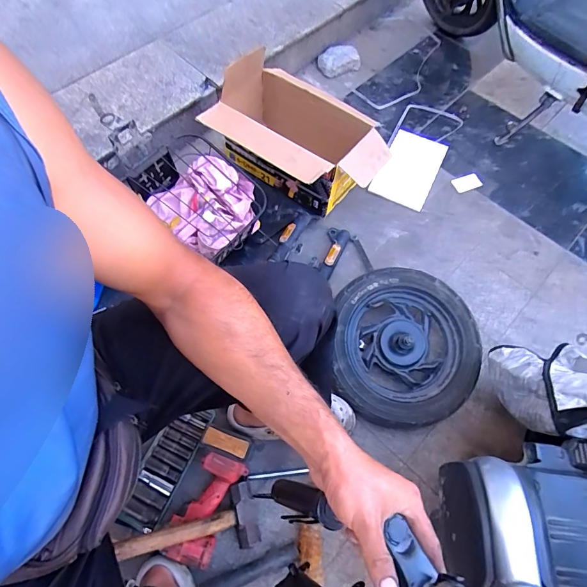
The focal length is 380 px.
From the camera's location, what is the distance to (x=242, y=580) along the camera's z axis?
0.742m

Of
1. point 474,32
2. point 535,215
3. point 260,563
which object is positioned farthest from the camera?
point 474,32

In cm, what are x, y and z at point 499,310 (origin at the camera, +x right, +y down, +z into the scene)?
(56.8, 4.7, 104.9)

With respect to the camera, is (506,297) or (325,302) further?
(506,297)

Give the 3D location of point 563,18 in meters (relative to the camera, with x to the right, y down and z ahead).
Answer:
(0.820, -0.835, 1.156)

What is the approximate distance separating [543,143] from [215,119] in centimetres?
116.0

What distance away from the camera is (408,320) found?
0.935m

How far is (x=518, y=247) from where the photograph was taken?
1.137m

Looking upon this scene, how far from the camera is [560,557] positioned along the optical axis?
17.78 inches

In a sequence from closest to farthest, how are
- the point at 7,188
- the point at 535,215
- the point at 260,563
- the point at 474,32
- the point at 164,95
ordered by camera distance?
the point at 7,188 < the point at 260,563 < the point at 164,95 < the point at 535,215 < the point at 474,32

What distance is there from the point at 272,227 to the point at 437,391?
24.85 inches

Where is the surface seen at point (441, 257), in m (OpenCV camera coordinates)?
(0.434, -0.106, 1.116)

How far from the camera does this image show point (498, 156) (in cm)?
129.8

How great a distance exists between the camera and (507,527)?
1.380 ft

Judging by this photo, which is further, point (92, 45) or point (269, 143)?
point (92, 45)

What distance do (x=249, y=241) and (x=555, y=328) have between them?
878mm

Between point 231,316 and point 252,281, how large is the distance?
3.51 inches

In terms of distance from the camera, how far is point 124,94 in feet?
3.753

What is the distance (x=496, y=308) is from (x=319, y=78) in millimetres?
1027

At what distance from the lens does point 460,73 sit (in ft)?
4.644

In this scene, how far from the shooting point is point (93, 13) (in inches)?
51.85

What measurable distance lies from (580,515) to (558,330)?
0.687m

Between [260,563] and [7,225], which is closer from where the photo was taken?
[7,225]
